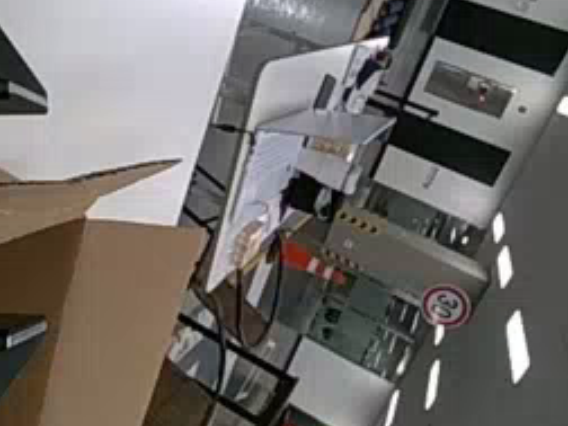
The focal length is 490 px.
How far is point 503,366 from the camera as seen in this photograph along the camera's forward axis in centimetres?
540.4

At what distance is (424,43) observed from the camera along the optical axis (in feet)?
32.743

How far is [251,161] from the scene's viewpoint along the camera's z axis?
42.12 inches

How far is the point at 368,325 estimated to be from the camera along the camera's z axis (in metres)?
11.888

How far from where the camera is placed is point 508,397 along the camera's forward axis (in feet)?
15.956

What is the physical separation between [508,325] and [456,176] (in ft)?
16.513

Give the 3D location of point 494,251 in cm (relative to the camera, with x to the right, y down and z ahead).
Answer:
(359.1, 65.8, 858.3)

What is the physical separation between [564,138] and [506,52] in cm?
263.0

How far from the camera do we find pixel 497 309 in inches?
264.92

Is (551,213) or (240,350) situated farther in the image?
(551,213)

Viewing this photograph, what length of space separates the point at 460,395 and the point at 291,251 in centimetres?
322.5

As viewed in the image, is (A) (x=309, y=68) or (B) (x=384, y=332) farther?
(B) (x=384, y=332)

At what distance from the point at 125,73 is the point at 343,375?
1226.8 centimetres

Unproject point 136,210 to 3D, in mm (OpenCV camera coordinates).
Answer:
(-159, -2, 515)

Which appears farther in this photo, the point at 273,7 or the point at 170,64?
the point at 273,7

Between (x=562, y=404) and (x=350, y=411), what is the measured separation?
27.412 ft

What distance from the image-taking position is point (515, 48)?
9.410m

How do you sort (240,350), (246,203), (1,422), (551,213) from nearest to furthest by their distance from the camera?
1. (1,422)
2. (246,203)
3. (240,350)
4. (551,213)

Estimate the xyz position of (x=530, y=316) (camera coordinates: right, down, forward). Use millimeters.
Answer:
(2619, 1109, 5351)

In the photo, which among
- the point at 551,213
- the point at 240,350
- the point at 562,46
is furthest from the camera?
the point at 562,46

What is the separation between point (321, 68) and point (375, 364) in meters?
11.609

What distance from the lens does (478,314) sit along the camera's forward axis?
748.2 cm

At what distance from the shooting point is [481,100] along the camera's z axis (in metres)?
9.862
